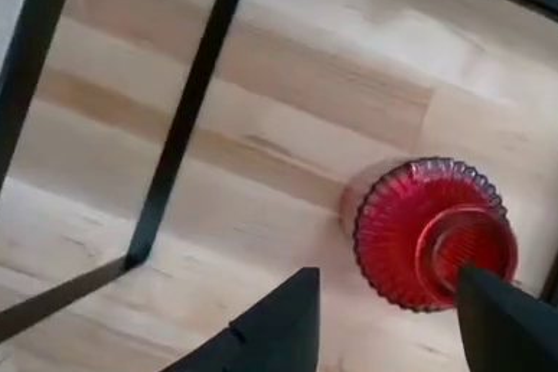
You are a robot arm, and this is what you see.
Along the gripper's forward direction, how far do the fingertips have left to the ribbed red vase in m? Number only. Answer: 0.036
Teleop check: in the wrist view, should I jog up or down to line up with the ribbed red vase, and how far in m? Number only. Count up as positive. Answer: 0.005
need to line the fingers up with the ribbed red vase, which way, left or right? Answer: right
